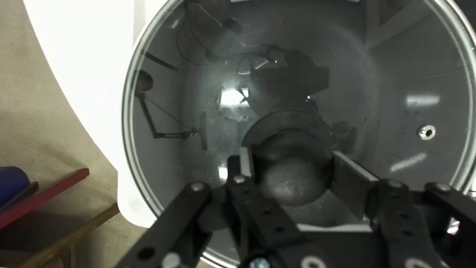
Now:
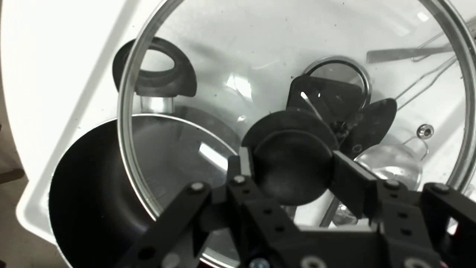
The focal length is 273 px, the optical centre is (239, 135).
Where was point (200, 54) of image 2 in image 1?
out of view
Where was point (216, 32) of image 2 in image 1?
out of view
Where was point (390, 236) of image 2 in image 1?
on the gripper
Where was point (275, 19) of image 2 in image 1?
out of view
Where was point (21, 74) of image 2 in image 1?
[68, 52]
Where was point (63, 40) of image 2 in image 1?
out of view
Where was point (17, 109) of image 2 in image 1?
[81, 96]
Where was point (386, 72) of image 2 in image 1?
out of view
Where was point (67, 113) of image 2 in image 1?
hidden
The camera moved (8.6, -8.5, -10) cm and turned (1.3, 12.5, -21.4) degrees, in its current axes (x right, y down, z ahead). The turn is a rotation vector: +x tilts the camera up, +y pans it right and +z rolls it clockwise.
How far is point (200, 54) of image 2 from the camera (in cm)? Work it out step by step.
Match in image 1: out of view, so can't triangulate
Estimated depth ≈ 35.6 cm
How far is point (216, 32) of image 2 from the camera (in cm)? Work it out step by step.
Match in image 1: out of view, so can't triangulate
Estimated depth ≈ 34.7 cm
